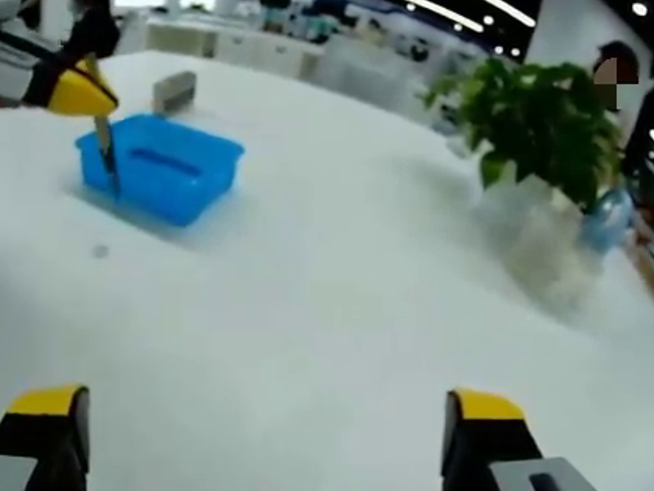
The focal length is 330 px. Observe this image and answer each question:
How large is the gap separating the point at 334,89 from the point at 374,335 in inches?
62.66

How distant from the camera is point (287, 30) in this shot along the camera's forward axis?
4.505 metres

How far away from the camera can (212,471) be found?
0.495 ft

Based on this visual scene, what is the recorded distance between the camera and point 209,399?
18.6cm

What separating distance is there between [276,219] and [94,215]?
20.0 centimetres

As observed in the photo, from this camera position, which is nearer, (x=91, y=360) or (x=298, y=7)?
(x=91, y=360)

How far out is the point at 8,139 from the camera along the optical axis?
12.00 inches

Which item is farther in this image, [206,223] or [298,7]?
[298,7]

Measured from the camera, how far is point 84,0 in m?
1.095

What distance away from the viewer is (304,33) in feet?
14.765

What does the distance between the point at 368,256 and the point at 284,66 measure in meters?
2.663

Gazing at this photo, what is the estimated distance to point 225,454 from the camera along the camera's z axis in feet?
0.531

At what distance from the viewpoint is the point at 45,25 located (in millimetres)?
1803

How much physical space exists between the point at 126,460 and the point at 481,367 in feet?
1.014

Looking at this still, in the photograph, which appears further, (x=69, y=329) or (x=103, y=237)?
(x=103, y=237)

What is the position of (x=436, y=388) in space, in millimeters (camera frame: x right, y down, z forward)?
(99, 122, 253)

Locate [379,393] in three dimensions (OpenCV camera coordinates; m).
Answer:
(0.044, 0.113, 0.234)
